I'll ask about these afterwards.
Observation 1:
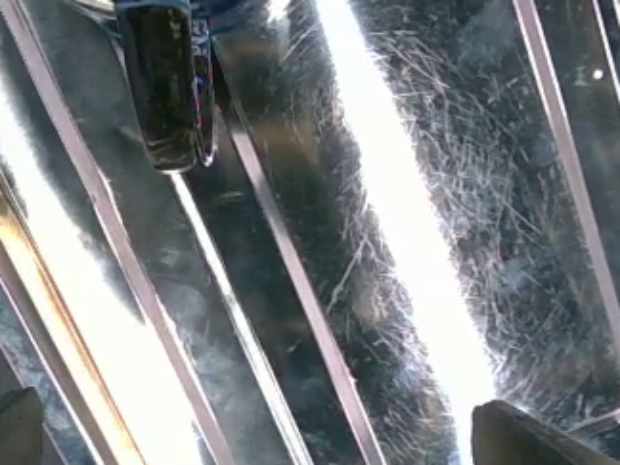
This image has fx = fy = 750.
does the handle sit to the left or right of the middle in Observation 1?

left

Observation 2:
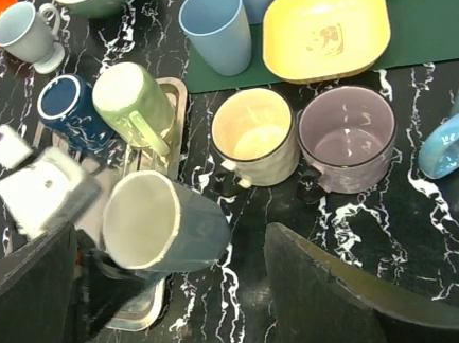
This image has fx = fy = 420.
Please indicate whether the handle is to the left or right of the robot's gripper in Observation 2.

right

